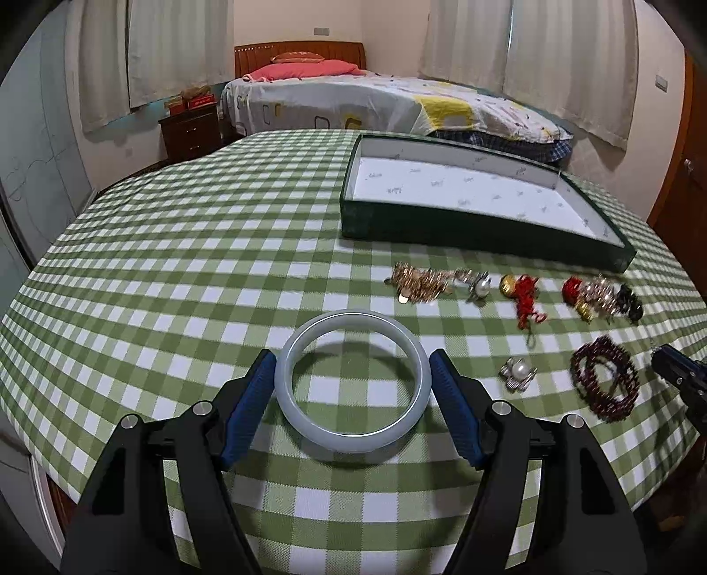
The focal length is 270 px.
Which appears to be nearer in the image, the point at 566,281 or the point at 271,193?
the point at 566,281

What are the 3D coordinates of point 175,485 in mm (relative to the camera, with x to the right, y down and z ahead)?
(-87, 96, 83)

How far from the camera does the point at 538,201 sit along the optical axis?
0.987 feet

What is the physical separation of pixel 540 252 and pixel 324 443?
9.11 inches

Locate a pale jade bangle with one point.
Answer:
[353, 384]

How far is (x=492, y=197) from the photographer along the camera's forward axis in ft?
0.956

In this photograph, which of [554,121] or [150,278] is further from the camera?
[554,121]

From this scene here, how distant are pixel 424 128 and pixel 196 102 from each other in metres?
1.936

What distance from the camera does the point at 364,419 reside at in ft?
0.390

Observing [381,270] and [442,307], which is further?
[381,270]

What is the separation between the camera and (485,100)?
996 mm

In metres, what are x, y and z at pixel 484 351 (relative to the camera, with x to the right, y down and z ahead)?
(0.078, 0.039, 0.146)

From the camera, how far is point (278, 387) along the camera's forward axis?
108 mm

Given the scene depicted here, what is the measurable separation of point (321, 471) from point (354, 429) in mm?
26

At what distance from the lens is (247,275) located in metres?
0.186

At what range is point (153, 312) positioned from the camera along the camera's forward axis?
0.516 ft

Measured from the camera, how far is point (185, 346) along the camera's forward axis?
5.56 inches

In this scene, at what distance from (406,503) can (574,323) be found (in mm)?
176

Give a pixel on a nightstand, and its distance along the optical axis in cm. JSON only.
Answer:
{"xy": [190, 133], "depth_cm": 153.9}
